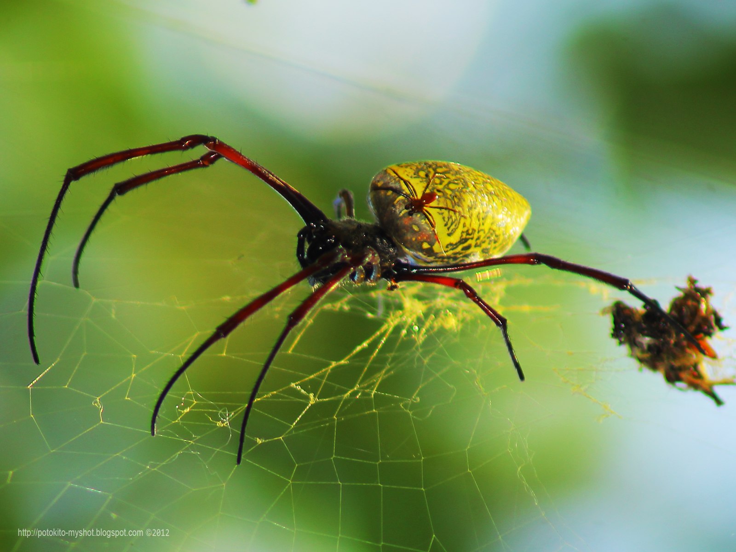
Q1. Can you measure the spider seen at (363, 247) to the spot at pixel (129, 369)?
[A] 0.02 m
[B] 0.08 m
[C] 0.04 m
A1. [C]

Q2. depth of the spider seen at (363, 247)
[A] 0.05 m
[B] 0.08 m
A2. [B]

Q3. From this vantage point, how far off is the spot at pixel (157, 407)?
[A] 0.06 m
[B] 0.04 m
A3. [A]

